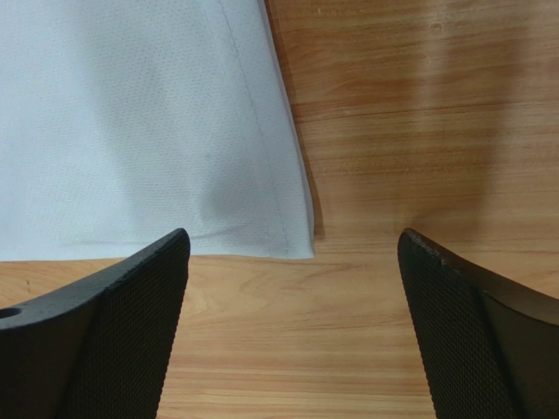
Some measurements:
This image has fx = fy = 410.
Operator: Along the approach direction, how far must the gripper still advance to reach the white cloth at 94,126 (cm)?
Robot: about 3.3 cm
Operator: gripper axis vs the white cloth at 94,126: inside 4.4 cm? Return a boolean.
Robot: false
